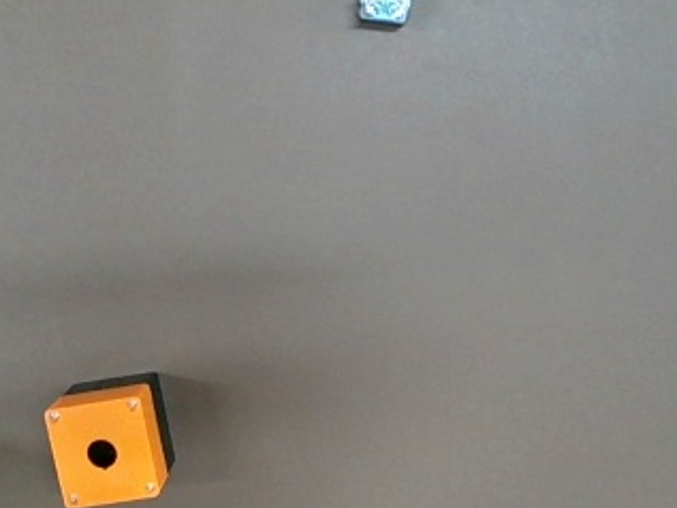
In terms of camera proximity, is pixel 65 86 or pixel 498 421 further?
pixel 498 421

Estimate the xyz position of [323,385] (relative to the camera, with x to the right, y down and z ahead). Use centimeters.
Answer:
(-1.2, 10.4, 65.6)

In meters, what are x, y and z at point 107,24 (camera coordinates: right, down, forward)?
(-0.173, -0.172, 0.613)

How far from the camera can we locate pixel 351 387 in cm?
65.6

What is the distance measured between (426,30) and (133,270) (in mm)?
288

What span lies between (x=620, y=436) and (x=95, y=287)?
43.2 centimetres

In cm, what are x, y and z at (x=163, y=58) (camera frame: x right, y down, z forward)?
(-13.2, -14.7, 61.6)

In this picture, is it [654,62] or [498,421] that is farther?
[498,421]

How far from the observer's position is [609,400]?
0.66 meters

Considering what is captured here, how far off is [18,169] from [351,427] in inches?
12.95

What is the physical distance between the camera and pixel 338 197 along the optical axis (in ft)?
2.07

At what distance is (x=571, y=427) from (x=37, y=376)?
1.400 feet

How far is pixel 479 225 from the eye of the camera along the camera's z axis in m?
0.64

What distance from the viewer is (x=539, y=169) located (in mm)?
628

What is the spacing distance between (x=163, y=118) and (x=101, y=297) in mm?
149

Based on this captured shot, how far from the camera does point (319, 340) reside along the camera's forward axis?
0.65m

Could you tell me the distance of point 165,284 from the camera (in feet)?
2.11

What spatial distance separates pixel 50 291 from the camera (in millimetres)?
645

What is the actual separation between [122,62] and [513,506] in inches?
18.31

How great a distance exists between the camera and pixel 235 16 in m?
0.61
